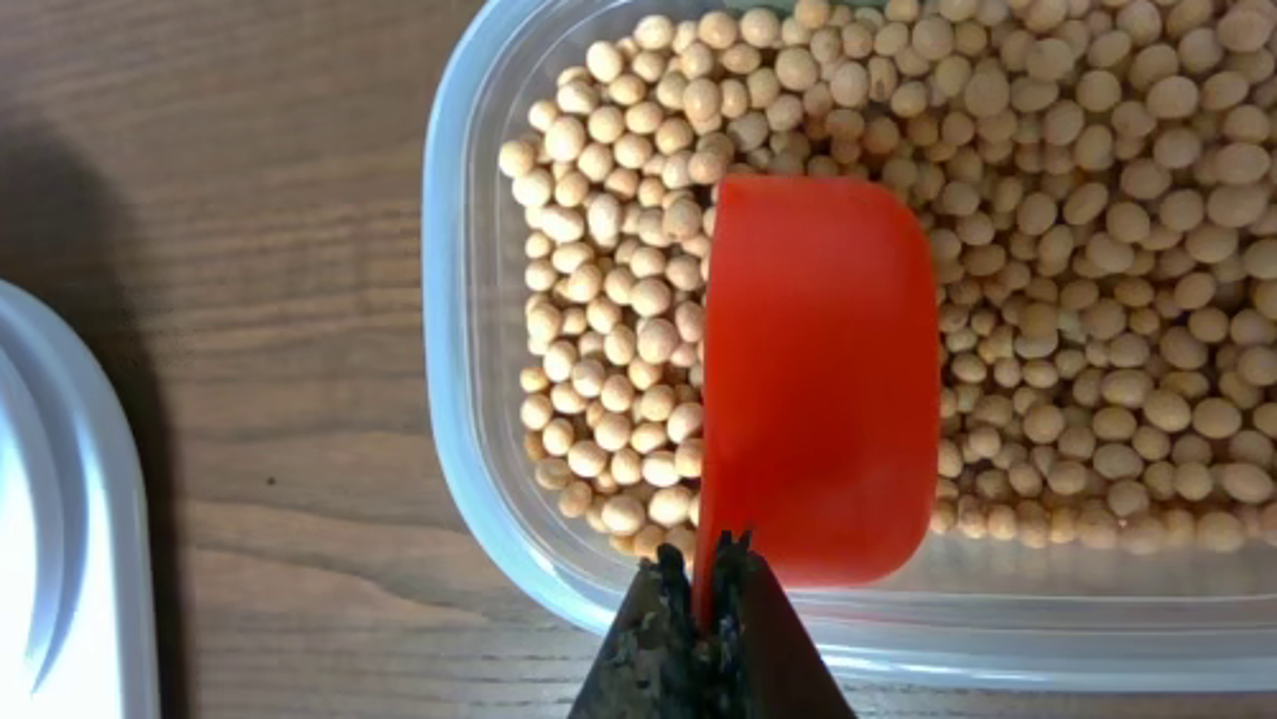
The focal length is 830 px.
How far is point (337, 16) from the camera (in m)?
0.228
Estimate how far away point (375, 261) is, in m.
0.225
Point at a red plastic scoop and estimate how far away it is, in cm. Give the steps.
Pixel: (824, 332)
Edges: (812, 585), (833, 180)
Span in pixels = √((833 - 812)² + (585 - 180)²) = 406 px
True span ≈ 5.7 cm
Distance = focal length · true span / span in pixels = 830 · 5.7 / 406 = 11.7 cm
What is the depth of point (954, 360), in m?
0.140
